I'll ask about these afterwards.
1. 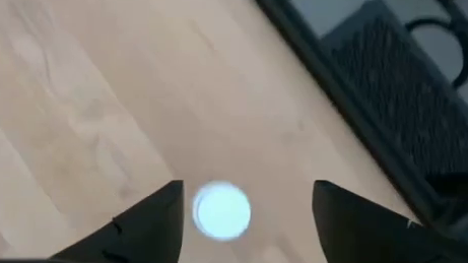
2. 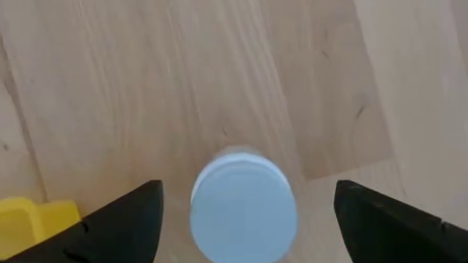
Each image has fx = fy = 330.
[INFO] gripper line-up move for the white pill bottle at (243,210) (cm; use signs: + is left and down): [+0.1, +0.9]
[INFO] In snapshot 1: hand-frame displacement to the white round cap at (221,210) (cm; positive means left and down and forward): [+0.7, +6.3, +8.4]
